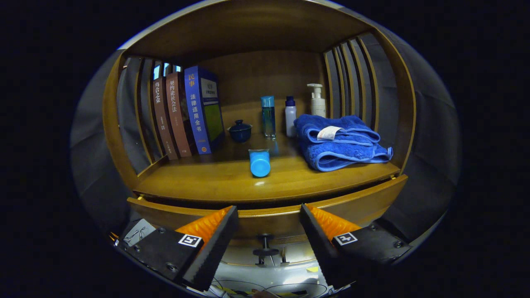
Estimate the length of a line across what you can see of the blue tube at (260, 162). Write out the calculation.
Physical size ~ 3.0 cm
Opposite edges: (250, 163), (270, 162)
Size in the image = sqrt((270 - 250)**2 + (163 - 162)**2) = 20 px
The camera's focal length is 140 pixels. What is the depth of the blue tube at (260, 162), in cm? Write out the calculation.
Depth = focal length * physical size / size in the image = 140 * 3.0 / 20 = 21.0 cm
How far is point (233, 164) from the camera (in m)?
0.260
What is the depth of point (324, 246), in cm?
6.2
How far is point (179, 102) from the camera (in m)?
0.259
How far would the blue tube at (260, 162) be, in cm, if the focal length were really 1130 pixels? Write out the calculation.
Depth = focal length * physical size / size in the image = 1130 * 3.0 / 20 = 169.5 cm
